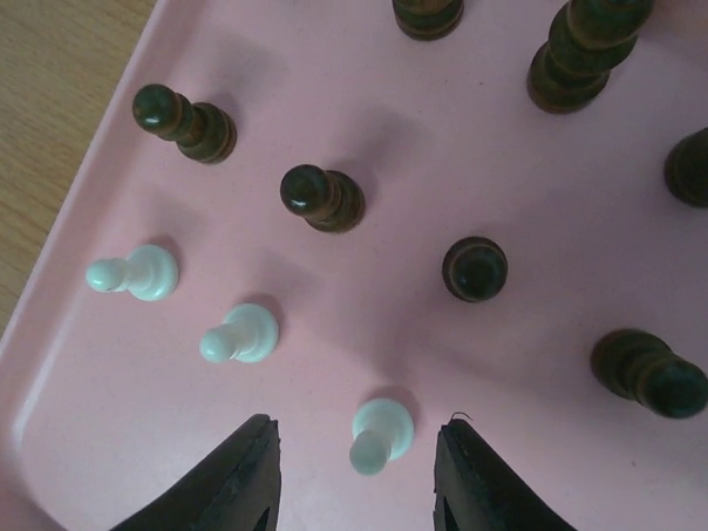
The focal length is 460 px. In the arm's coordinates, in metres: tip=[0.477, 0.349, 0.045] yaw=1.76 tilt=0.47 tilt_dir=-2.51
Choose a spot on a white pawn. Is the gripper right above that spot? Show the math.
White pawn: pixel (376, 431)
Spot straight below the gripper: (369, 431)
Gap right in the picture ≈ 0.000 m
Gap up in the picture ≈ -0.003 m
Picture right, in the arm's axes = (cos(yaw), sin(yaw)) = (cos(1.76), sin(1.76)) = (-0.188, 0.982)
Picture up, in the arm's axes = (-sin(yaw), cos(yaw)) = (-0.982, -0.188)
Move = gap right · picture right + gap up · picture up = 0.000 · (-0.188, 0.982) + (-0.003) · (-0.982, -0.188) = (0.003, 0.001) m
Goal = tip + move = (0.477, 0.349) + (0.003, 0.001) = (0.480, 0.350) m
Distance to move = √(0.003² + 0.001²) = 0.003 m
Lined up (within 0.02 m)? 0.003 < 0.02, so yes
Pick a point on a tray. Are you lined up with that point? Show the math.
Tray: pixel (52, 387)
Spot straight below the gripper: (369, 431)
Gap right in the picture ≈ -0.104 m
Gap up in the picture ≈ -0.001 m
Picture right, in the arm's axes = (cos(yaw), sin(yaw)) = (cos(1.76), sin(1.76)) = (-0.188, 0.982)
Picture up, in the arm's axes = (-sin(yaw), cos(yaw)) = (-0.982, -0.188)
Move = gap right · picture right + gap up · picture up = -0.104 · (-0.188, 0.982) + (-0.001) · (-0.982, -0.188) = (0.021, -0.102) m
Goal = tip + move = (0.477, 0.349) + (0.021, -0.102) = (0.498, 0.247) m
Distance to move = √(0.021² + (-0.102)²) = 0.104 m
Lined up (within 0.02 m)? 0.104 ≥ 0.02, so no
